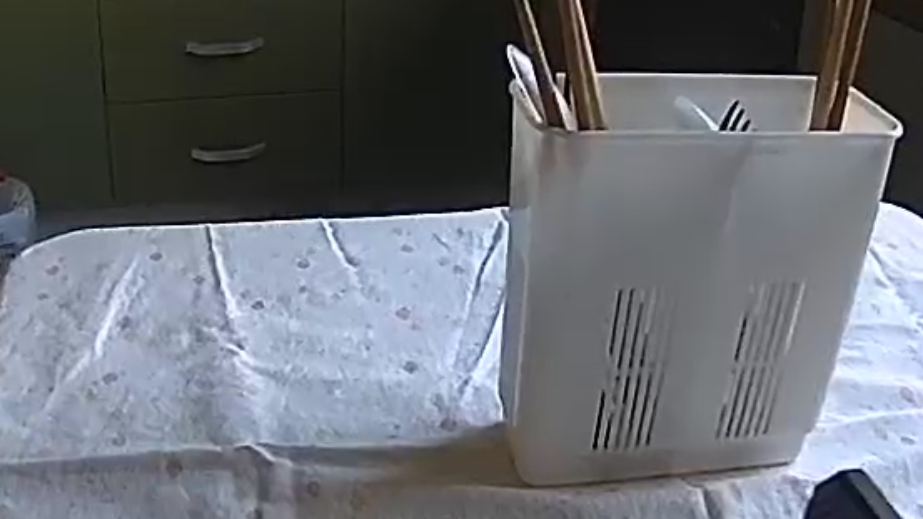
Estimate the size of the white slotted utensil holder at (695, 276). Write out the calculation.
Real size ≈ 16.6 cm
Edges: (696, 471), (703, 75)
Apparent size = √((703 − 696)² + (471 − 75)²) = 396 px
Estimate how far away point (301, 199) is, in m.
2.190
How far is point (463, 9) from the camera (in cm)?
206.0
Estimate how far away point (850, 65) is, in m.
0.389
